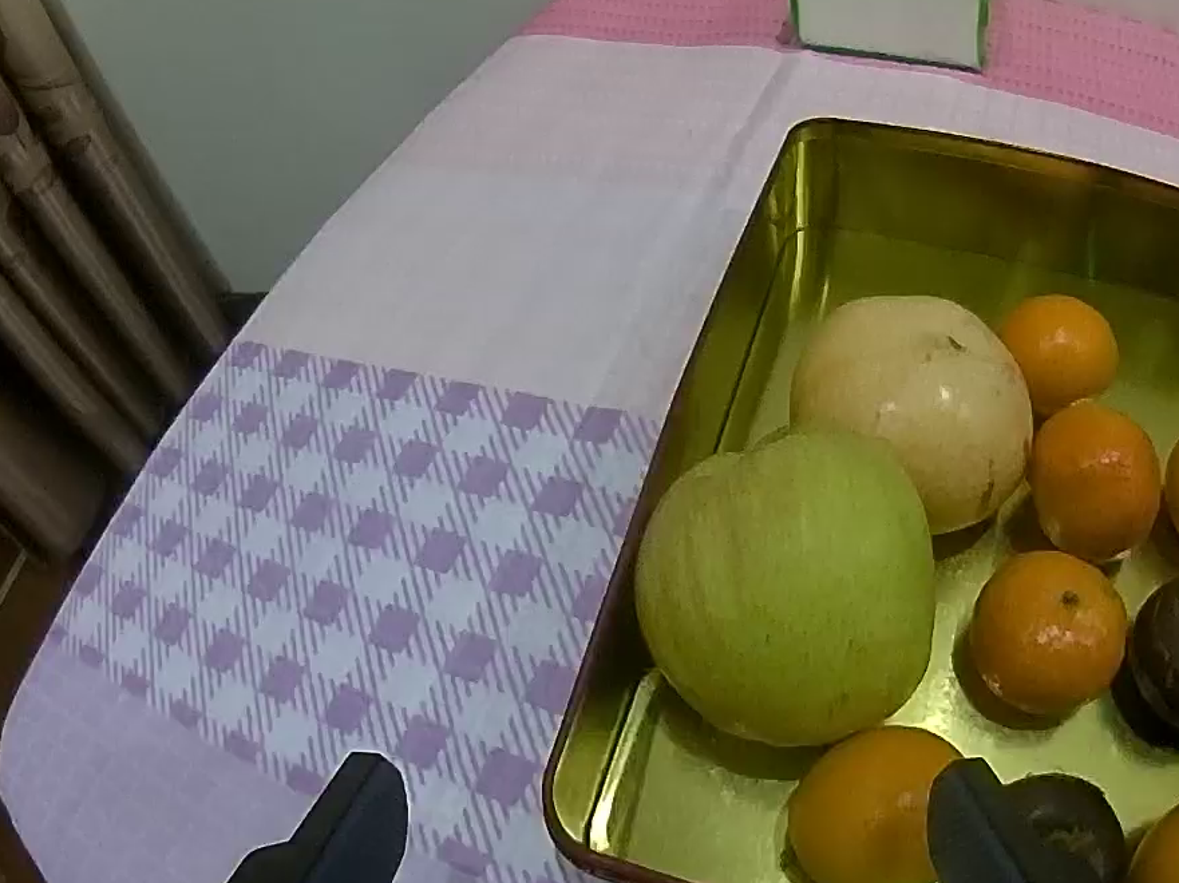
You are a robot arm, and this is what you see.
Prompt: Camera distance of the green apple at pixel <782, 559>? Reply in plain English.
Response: Measured from the camera, the green apple at pixel <782, 559> is 14.9 cm away.

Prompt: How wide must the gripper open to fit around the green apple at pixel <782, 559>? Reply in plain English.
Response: Width-wise, the green apple at pixel <782, 559> comes in at 5.9 cm.

